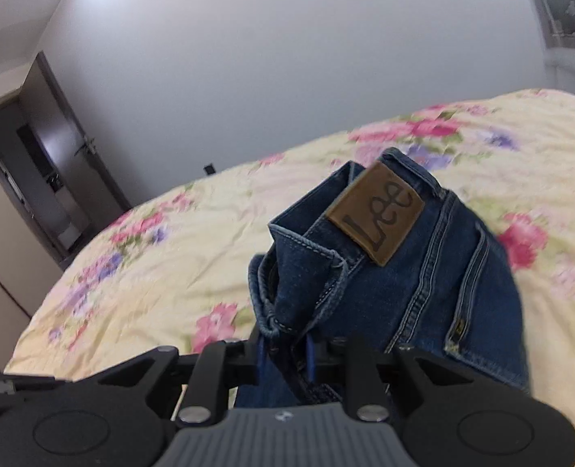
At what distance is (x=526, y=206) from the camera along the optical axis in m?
0.316

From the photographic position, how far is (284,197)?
0.626 metres

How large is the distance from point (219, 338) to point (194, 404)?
35.0cm

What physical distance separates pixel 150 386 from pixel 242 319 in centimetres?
34.3

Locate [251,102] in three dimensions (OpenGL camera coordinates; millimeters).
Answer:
(-218, 817, -1758)

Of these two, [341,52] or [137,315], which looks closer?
[137,315]

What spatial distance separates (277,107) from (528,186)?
5.326ft

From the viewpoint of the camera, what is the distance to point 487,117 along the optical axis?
539mm

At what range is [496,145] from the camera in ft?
1.510

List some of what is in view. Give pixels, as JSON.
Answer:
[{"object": "waistband", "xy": [289, 257]}]

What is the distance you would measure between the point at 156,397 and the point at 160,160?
2361 mm

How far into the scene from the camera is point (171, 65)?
167.2 centimetres

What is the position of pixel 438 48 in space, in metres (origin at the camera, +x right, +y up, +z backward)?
(0.845, 1.062, -1.329)

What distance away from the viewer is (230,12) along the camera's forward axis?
1.425 metres

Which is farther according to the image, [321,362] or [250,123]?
[250,123]

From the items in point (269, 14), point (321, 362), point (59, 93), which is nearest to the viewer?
point (321, 362)

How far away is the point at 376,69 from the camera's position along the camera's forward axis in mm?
1492

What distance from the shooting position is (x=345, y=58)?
149.3 cm
